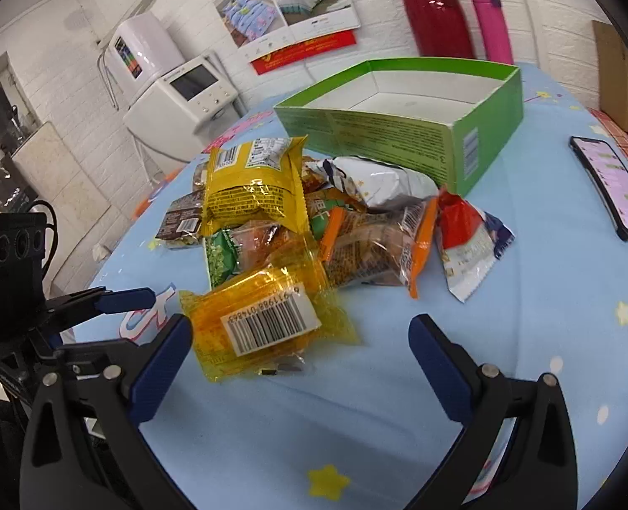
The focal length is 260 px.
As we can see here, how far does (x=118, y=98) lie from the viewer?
747 mm

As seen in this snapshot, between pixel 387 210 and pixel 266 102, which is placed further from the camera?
pixel 266 102

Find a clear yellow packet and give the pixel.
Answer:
(264,319)

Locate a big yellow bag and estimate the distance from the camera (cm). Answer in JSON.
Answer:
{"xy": [252, 189], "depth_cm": 17.9}

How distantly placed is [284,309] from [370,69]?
0.45 m

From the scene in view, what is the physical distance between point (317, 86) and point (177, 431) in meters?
0.46

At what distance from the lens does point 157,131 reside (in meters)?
0.74

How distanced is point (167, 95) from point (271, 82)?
343mm

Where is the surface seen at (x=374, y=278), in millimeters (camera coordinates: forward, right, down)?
(158, 38, 15)

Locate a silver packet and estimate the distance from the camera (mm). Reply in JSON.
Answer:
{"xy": [386, 181], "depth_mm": 156}

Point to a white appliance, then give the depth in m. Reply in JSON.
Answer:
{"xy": [185, 98], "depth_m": 0.614}

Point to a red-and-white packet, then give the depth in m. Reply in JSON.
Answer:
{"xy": [465, 240], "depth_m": 0.128}

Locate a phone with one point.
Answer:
(611, 181)

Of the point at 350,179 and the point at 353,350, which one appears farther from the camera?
the point at 350,179

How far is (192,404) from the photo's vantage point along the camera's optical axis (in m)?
0.16

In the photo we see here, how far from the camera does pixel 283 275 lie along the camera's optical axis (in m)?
0.13

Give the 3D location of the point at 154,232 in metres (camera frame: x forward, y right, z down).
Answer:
(0.390, -0.279, -0.037)

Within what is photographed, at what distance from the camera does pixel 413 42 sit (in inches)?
17.16

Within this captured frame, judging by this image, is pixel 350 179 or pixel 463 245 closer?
pixel 463 245

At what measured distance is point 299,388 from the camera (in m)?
0.14

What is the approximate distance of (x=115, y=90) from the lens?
2.245 feet

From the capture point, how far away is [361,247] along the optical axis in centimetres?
14.5

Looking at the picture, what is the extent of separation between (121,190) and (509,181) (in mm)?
1268
